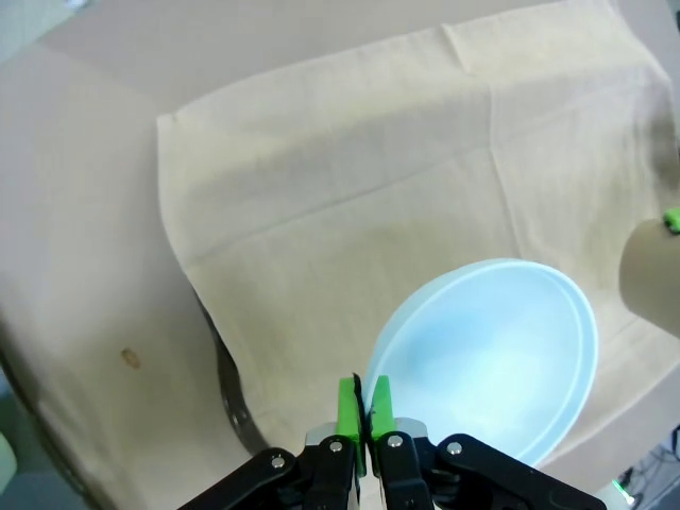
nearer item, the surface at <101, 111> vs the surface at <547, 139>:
The surface at <101, 111>.
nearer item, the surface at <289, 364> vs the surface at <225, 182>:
The surface at <225, 182>.
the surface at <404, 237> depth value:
23 cm.
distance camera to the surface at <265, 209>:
21 cm.
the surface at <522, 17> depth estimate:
22 cm.
